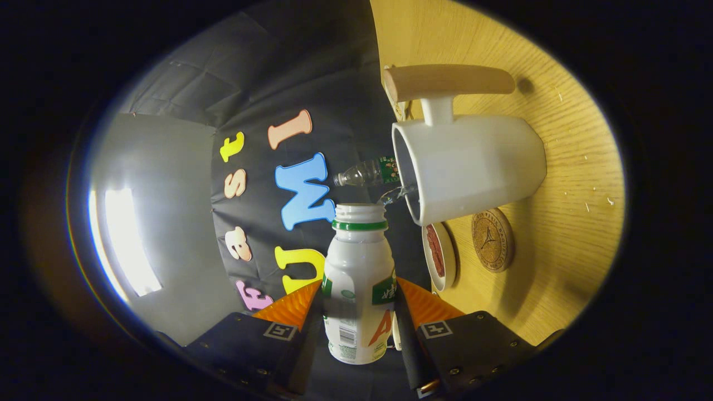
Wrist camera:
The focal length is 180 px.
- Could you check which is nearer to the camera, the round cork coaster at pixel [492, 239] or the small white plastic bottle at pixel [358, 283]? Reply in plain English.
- The small white plastic bottle is closer to the camera.
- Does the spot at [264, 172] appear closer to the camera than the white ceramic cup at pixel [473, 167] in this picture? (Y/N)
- N
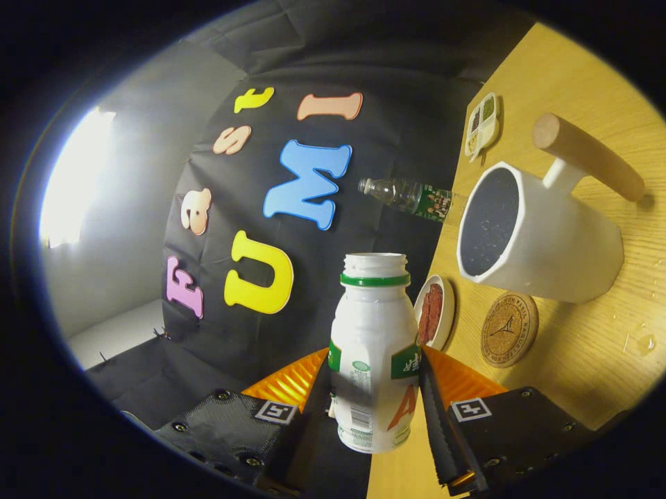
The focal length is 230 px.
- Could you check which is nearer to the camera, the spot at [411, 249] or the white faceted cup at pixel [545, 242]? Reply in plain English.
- The white faceted cup at pixel [545, 242] is closer to the camera.
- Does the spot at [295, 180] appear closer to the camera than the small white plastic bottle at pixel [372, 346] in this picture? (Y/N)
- N
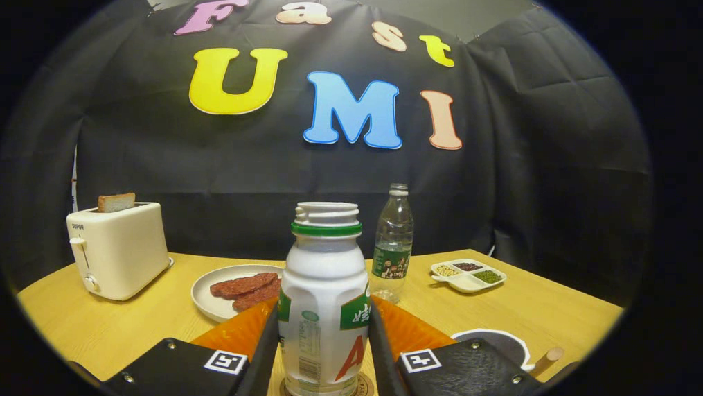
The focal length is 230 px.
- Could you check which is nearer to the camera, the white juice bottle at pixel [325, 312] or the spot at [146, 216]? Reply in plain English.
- The white juice bottle at pixel [325, 312] is closer to the camera.
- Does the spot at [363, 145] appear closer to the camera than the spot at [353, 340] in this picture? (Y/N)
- N
